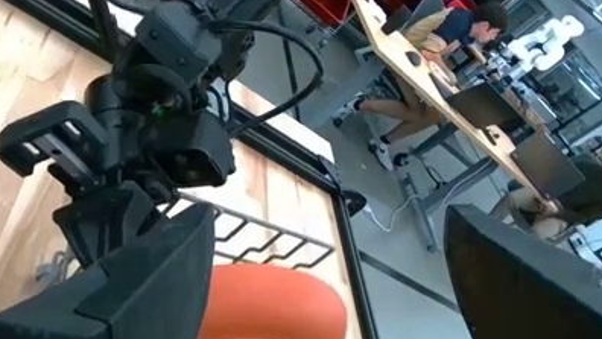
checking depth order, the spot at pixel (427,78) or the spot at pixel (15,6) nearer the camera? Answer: the spot at pixel (15,6)
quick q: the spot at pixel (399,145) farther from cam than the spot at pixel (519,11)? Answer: no
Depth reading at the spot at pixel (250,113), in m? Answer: about 0.91 metres
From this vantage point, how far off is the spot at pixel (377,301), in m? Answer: about 2.47 metres
